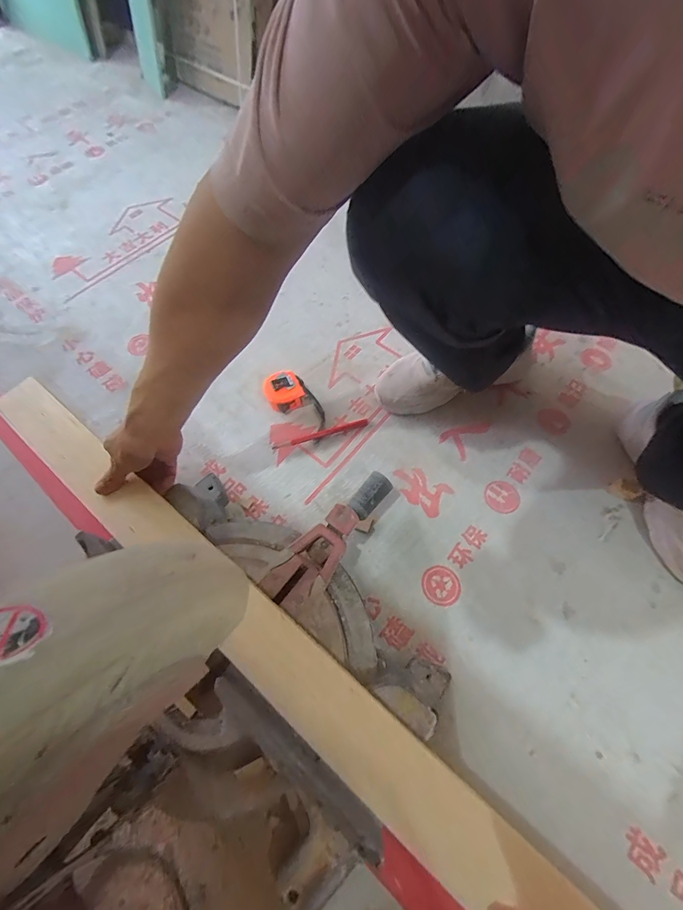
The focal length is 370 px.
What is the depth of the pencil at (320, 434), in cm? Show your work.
Edge pixels: (271, 447), (368, 422)
Real size across the view ≈ 16.9 cm
Size in the image = √((368 - 271)² + (447 - 422)²) = 100 px
Depth = focal length · real size / size in the image = 370 · 16.9 / 100 = 62.5 cm
